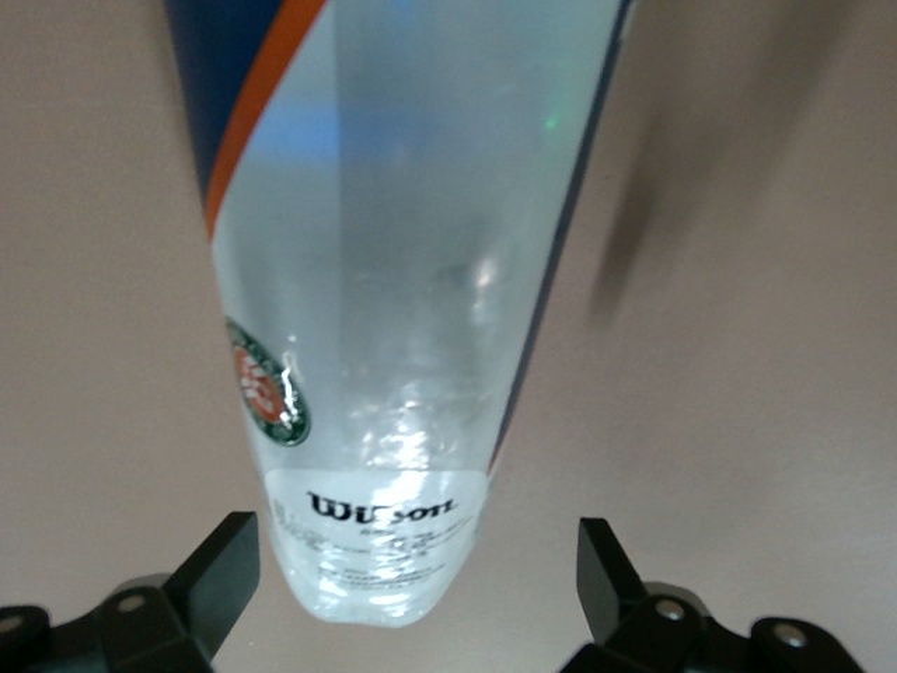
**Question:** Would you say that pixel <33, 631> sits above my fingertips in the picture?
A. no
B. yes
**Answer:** A

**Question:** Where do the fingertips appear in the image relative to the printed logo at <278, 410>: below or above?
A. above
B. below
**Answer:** B

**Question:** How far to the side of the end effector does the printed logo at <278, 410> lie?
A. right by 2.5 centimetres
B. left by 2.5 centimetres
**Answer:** B

